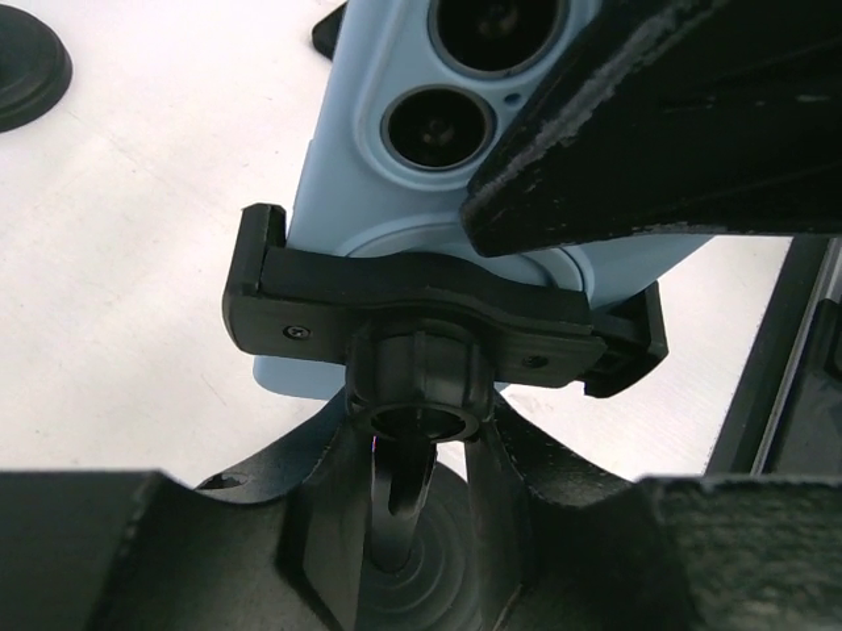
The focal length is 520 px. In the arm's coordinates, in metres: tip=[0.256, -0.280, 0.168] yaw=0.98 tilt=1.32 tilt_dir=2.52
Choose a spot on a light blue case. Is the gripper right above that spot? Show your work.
Light blue case: at (363, 204)
Where the gripper would land: (417, 383)
Error right in the picture ~ -0.019 m
Error up in the picture ~ 0.010 m
Picture right, in the arm's axes = (cos(yaw), sin(yaw)) = (cos(0.98), sin(0.98)) = (0.557, 0.830)
Picture up, in the arm's axes = (-sin(yaw), cos(yaw)) = (-0.830, 0.557)
Move = error right * picture right + error up * picture up = -0.019 * (0.557, 0.830) + 0.010 * (-0.830, 0.557) = (-0.019, -0.010) m
New position = tip + move = (0.256, -0.280) + (-0.019, -0.010) = (0.237, -0.290) m
Distance to move = sqrt((-0.019)**2 + (-0.010)**2) = 0.021 m
Lined up (within 0.02 m)? 0.021 >= 0.02, so no
